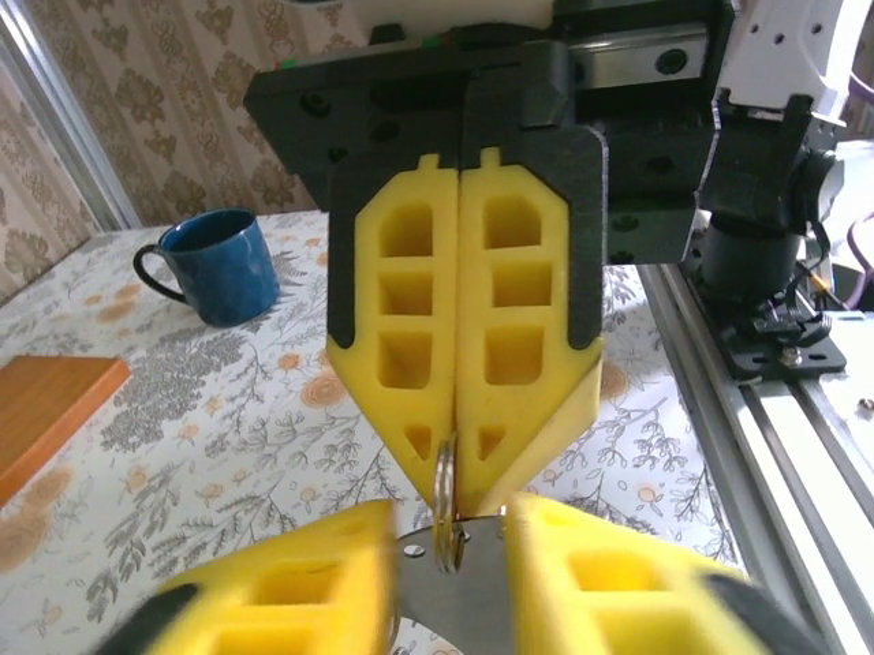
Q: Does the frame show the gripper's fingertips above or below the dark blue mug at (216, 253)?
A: In the frame, the gripper's fingertips are below the dark blue mug at (216, 253).
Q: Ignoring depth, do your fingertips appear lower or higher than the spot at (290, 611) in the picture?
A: The fingertips are higher in the picture.
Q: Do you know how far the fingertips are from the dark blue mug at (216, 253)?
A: Distance is 41.9 cm.
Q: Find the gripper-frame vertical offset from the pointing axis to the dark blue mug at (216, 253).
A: It's 6.8 cm down.
